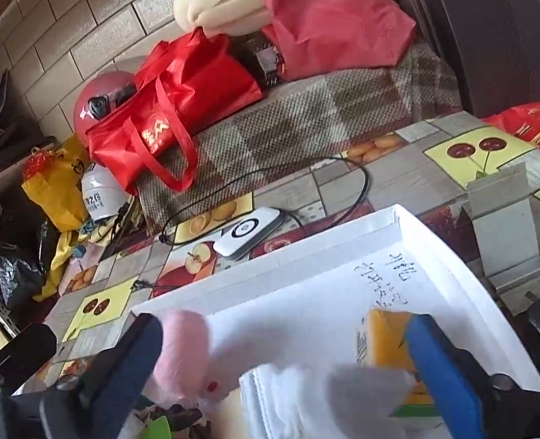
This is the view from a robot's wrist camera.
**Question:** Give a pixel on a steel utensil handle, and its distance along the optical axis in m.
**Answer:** I don't see the steel utensil handle anywhere in the frame.

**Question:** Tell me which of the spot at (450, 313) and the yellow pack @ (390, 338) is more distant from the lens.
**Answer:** the spot at (450, 313)

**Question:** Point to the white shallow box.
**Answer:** (441, 259)

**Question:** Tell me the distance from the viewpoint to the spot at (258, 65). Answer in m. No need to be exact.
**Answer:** 0.71m

